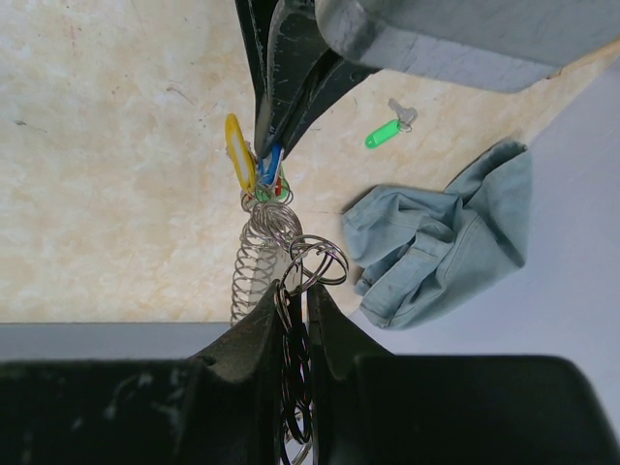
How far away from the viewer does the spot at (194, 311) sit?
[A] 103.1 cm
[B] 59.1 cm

[B] 59.1 cm

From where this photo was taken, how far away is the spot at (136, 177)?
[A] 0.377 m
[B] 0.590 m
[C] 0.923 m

[A] 0.377 m

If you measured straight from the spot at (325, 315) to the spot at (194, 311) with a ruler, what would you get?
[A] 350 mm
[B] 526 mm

[B] 526 mm

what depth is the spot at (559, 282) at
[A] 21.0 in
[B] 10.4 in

[A] 21.0 in

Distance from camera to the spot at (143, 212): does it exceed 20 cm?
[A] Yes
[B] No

[A] Yes

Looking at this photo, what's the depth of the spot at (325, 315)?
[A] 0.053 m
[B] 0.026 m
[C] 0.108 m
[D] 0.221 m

[C] 0.108 m

